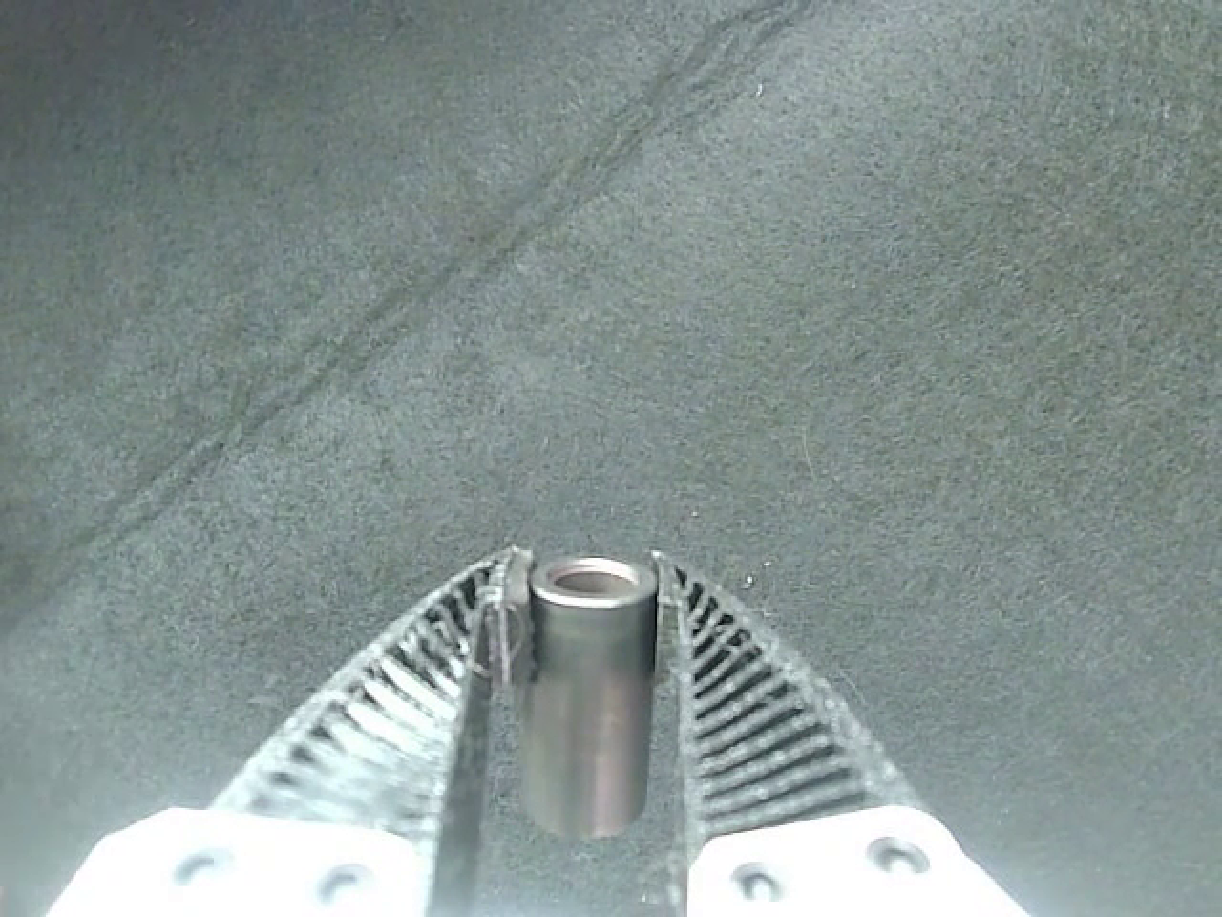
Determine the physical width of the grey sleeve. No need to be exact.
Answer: Around 2 centimetres.
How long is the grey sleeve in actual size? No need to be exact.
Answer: Around 4 centimetres.
